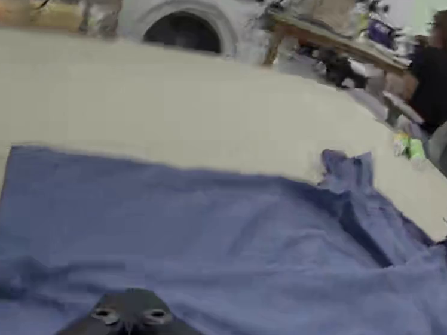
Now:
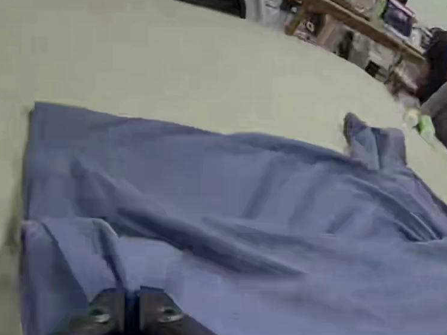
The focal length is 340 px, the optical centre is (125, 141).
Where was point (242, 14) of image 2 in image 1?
[217, 47]
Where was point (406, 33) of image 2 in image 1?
[388, 45]
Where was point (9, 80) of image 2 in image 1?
out of view
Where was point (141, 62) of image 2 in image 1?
[93, 137]
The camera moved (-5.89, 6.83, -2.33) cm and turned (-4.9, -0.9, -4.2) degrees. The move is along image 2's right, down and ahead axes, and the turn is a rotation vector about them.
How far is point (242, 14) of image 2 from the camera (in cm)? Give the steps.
Same point in image 1: (217, 47)
Lens distortion: too large to triangulate
Depth: about 136.0 cm
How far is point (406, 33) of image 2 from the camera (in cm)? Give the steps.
Same point in image 1: (388, 45)
Lens distortion: too large to triangulate
Depth: about 159.3 cm
